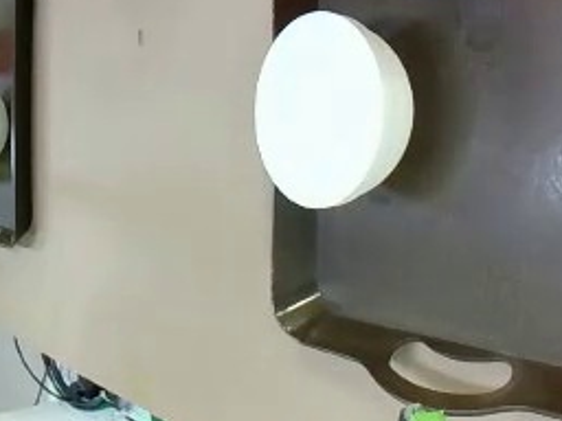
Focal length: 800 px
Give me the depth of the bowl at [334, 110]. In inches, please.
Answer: 17.4 inches
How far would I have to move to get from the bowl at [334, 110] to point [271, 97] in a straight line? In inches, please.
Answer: 2.2 inches
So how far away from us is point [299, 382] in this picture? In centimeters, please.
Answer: 56.2 centimeters
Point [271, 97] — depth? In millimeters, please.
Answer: 483 millimeters
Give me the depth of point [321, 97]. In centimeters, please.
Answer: 44.9 centimeters
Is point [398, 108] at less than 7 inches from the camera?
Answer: no
